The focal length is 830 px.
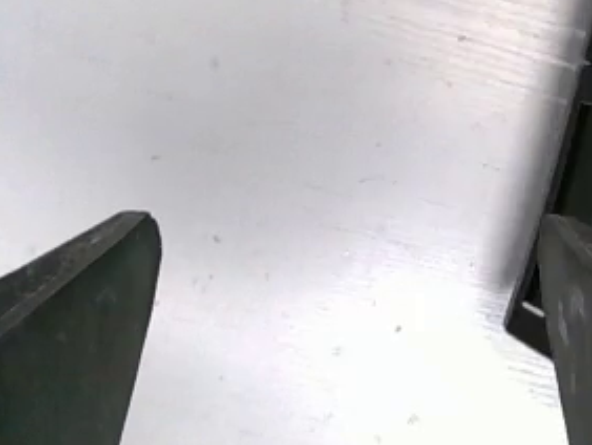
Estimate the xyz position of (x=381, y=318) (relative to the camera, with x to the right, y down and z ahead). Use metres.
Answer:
(0.040, 0.044, 0.391)

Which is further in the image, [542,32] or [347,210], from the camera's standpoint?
[347,210]

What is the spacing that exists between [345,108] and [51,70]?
0.450 feet

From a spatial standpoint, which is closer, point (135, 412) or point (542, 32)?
point (542, 32)

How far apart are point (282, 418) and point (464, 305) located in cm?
10.3

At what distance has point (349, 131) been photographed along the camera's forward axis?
375mm

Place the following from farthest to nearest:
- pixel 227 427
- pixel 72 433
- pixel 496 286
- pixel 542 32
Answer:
pixel 227 427 → pixel 496 286 → pixel 542 32 → pixel 72 433

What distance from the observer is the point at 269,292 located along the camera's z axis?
15.57 inches

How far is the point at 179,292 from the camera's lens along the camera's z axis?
401 mm

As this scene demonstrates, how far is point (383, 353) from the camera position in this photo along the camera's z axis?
1.295 feet

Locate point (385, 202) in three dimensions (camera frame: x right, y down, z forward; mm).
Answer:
(41, -9, 380)

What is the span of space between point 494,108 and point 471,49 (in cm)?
2.9

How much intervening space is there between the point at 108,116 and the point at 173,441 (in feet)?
0.523

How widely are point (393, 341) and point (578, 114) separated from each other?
0.138 meters

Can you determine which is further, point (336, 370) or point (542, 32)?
point (336, 370)

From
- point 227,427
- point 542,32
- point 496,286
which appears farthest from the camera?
point 227,427

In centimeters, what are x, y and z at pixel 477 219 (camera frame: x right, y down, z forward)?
(8.4, -0.1, 37.6)

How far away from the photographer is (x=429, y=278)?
1.262 ft

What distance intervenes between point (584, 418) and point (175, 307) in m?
0.303

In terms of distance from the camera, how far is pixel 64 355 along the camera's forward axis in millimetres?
113

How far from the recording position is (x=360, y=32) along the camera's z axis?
1.200ft

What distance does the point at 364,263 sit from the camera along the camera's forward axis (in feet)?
1.270

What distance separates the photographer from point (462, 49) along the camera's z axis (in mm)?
361
